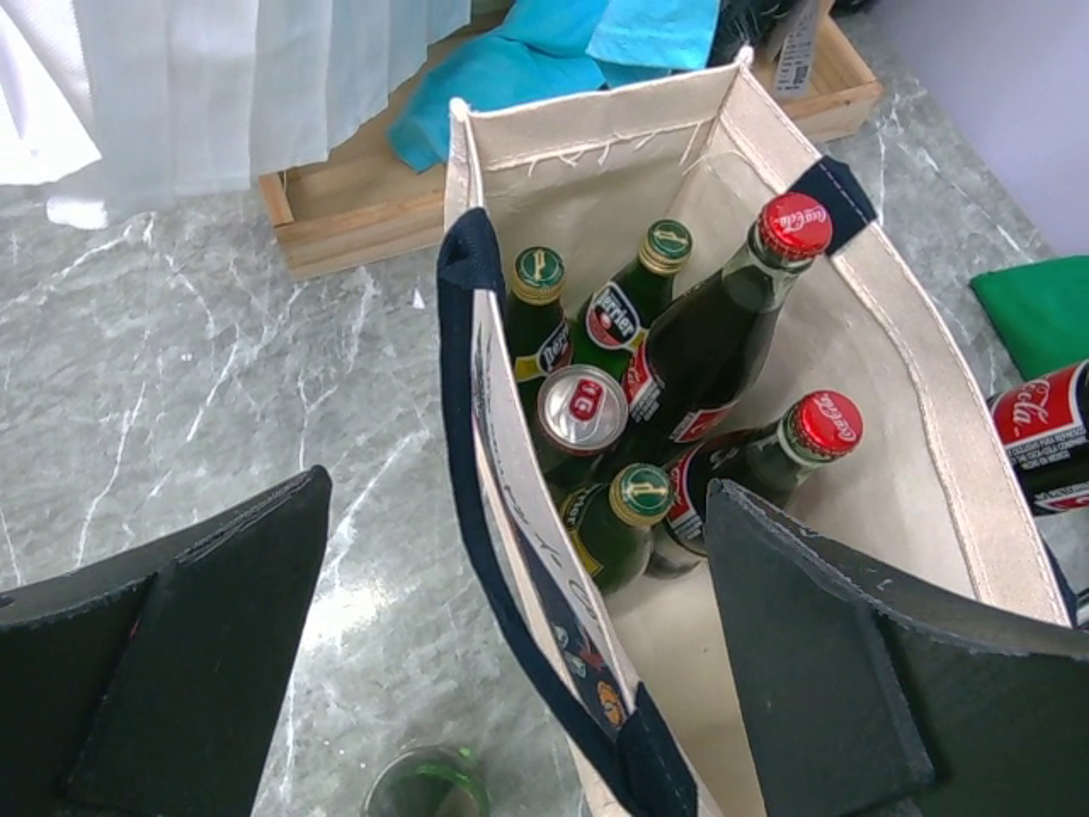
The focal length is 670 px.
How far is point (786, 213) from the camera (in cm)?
24.7
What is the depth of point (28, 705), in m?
0.063
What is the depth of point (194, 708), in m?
0.093
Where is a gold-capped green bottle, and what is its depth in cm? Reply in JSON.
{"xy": [538, 332], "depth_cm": 37.4}
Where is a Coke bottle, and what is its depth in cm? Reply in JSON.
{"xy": [1057, 450], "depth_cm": 29.9}
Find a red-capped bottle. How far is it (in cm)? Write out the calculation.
Pixel: (701, 356)
Edge pixels: (673, 304), (758, 372)
Span in pixels = √((758 - 673)² + (372 - 304)²) = 109 px
True span ≈ 5.3 cm
Distance from the camera = focal length · true span / span in pixels = 670 · 5.3 / 109 = 32.6 cm
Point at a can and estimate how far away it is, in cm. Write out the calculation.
Pixel: (581, 421)
Edge pixels: (538, 398), (607, 449)
Span in pixels = √((607 - 538)² + (449 - 398)²) = 86 px
True span ≈ 4.7 cm
Distance from the camera = focal length · true span / span in pixels = 670 · 4.7 / 86 = 36.6 cm
